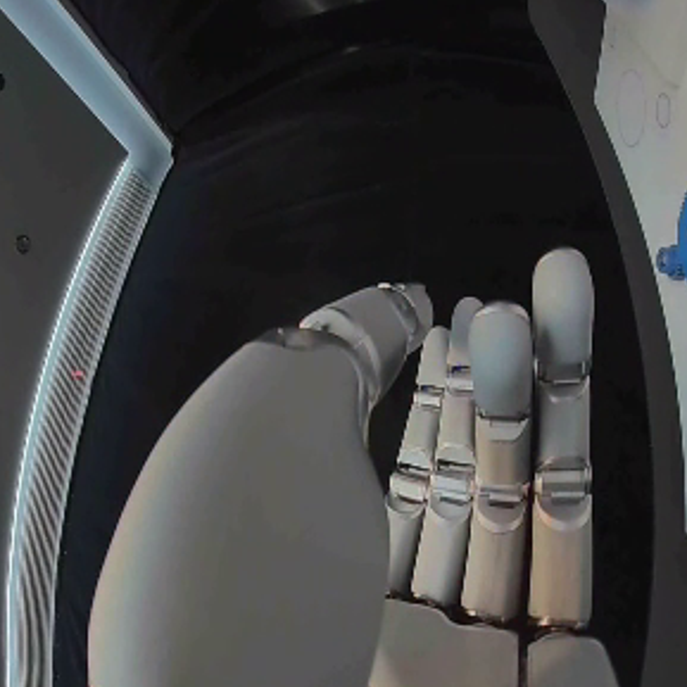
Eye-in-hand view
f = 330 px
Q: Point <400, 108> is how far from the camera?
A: Approx. 102.9 centimetres.
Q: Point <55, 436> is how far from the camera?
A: Approx. 116.0 centimetres.
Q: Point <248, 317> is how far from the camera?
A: Approx. 97.5 centimetres.
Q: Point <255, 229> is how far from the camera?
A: Approx. 110.7 centimetres.
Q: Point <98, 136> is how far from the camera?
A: Approx. 153.6 centimetres.
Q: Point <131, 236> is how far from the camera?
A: Approx. 155.5 centimetres.
